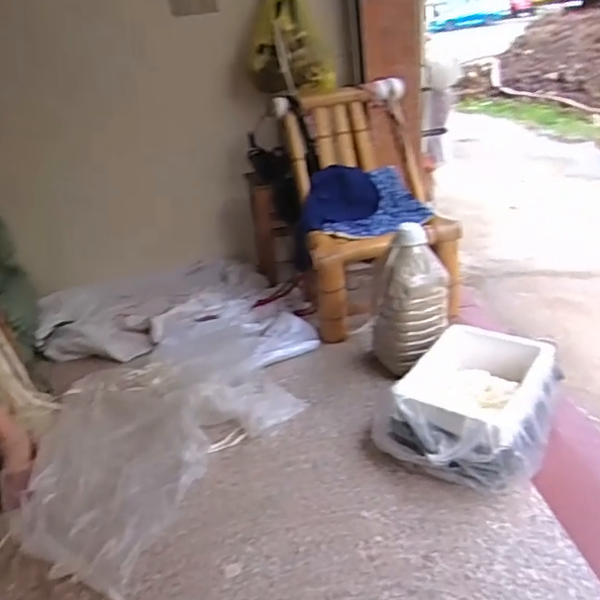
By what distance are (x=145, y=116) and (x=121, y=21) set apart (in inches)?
13.03

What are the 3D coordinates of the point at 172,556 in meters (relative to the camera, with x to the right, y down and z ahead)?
(-0.244, 0.488, 1.072)

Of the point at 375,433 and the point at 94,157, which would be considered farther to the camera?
the point at 94,157

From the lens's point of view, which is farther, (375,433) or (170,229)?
(170,229)

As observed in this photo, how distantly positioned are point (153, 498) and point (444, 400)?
660 millimetres

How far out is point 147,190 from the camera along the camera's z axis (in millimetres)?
2220

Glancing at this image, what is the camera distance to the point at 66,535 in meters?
1.132

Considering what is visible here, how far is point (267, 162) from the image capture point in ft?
6.664

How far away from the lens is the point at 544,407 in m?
1.226

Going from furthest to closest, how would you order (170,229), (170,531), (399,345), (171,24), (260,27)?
1. (170,229)
2. (171,24)
3. (260,27)
4. (399,345)
5. (170,531)

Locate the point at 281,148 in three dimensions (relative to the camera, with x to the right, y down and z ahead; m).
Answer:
(-0.067, -0.541, 2.015)

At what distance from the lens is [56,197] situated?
2191 mm

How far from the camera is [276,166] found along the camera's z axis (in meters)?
2.030

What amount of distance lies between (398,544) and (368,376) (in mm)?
574

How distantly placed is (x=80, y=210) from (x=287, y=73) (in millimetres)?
984

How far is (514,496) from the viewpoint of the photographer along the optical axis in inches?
44.47

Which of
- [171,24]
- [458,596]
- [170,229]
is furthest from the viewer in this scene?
[170,229]

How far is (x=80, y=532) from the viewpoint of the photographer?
1139 millimetres

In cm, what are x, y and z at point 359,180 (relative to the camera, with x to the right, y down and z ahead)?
(19.9, -40.4, 189.9)

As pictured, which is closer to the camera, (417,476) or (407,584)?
(407,584)

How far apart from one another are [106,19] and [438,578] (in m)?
2.059

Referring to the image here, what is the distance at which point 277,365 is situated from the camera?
5.463 feet

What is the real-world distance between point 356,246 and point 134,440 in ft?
2.638
